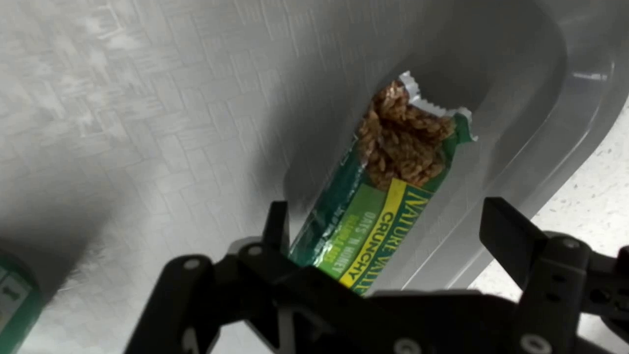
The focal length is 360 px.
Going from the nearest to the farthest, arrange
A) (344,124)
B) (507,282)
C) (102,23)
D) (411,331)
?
1. (411,331)
2. (102,23)
3. (344,124)
4. (507,282)

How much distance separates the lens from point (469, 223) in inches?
7.43

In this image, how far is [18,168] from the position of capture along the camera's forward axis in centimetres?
14.1

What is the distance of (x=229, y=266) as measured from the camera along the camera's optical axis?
4.48 inches

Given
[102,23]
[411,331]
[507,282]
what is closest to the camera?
[411,331]

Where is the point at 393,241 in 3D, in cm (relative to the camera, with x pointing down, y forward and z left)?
(3.1, 15.9, -3.4)

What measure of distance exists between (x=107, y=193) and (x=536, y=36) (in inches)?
7.58

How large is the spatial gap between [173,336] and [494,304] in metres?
0.076

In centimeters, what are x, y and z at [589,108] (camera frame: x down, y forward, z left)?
(-2.8, 16.0, -12.1)

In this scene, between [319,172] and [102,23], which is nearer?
[102,23]

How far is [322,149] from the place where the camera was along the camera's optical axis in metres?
0.159

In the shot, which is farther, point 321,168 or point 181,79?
point 321,168

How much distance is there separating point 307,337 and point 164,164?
9.7 centimetres

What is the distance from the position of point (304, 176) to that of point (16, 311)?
12.9cm

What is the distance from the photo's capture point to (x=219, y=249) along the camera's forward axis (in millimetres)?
175

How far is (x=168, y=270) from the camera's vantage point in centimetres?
10.2

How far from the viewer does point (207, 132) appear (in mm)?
147

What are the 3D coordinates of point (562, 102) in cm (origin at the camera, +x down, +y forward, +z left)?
(-3.3, 16.5, -11.3)

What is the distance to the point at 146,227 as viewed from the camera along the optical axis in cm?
16.2

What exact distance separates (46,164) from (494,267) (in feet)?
0.771

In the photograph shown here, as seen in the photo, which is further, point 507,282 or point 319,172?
point 507,282

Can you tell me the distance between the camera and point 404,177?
0.144 m

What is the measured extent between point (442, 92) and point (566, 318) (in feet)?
0.341
